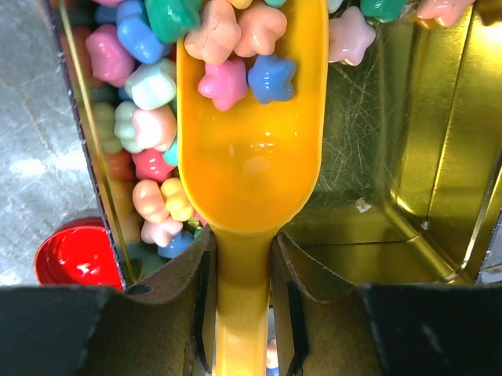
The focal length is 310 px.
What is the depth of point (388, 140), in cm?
18.4
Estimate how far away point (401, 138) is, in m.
0.183
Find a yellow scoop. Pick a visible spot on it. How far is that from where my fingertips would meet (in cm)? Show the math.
Where the fingertips would meet: pixel (245, 231), depth ≈ 14.9 cm
Yellow scoop: pixel (249, 157), depth ≈ 13.4 cm
Forward = object depth - fingertip depth = 13.4 - 14.9 = -1.5 cm
Right of the fingertips ≈ 0.2 cm
Down from the fingertips ≈ -3.5 cm
Distance = √(forward² + right² + down²) = √((-1.5)² + 0.2² + (-3.5)²) = 3.8 cm
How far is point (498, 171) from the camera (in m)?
0.139
